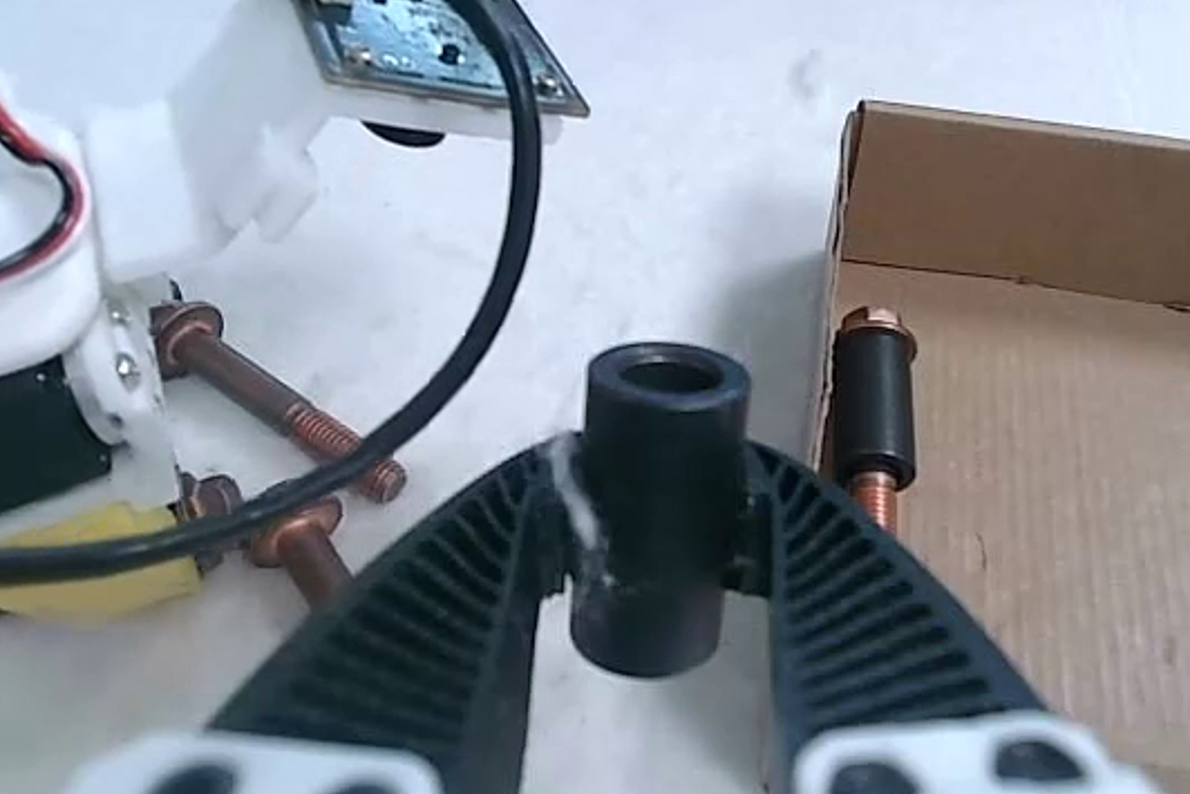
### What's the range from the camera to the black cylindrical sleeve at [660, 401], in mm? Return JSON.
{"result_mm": 114}

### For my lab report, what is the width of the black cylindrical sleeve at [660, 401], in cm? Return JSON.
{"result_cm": 1.8}

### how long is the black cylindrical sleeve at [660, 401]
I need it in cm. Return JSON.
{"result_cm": 4.1}

